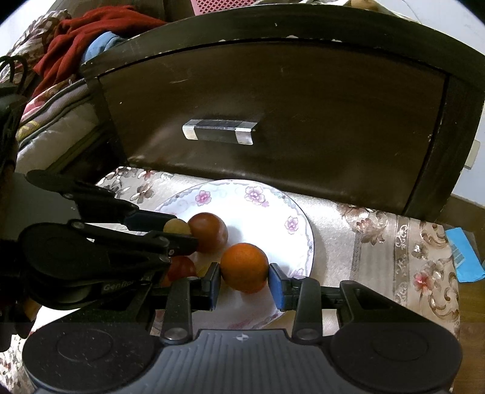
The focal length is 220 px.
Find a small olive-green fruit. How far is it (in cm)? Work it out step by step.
Position in the image: (176, 226)
Opposite edges: (165, 224), (190, 228)
Span in the image = sqrt((190 - 165)^2 + (228 - 224)^2) = 25 px
Actual span: about 2.2 cm
Depth = focal length * actual span / span in the image = 220 * 2.2 / 25 = 19.4 cm
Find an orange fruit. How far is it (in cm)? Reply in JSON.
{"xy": [244, 267], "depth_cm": 13.1}
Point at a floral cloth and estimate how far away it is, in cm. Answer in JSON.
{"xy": [394, 242], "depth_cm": 20.1}
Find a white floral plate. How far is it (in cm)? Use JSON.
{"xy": [273, 218], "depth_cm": 23.2}
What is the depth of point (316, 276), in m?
0.196
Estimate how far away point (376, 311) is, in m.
0.061
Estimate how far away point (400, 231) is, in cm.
20.5
